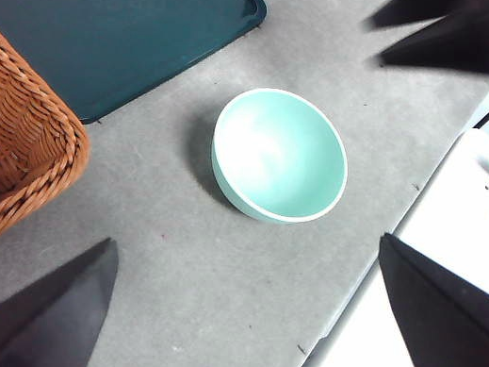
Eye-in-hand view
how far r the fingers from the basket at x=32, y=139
0.235 m.

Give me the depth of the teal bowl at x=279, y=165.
0.411 m.

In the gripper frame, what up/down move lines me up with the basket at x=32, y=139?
0.030 m down.

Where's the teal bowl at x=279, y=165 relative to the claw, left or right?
Right.

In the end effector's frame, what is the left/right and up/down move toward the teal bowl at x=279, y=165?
0.027 m to the right / 0.092 m down.

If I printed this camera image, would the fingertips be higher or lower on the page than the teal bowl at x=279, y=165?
Lower.

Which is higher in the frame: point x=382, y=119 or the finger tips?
Point x=382, y=119.

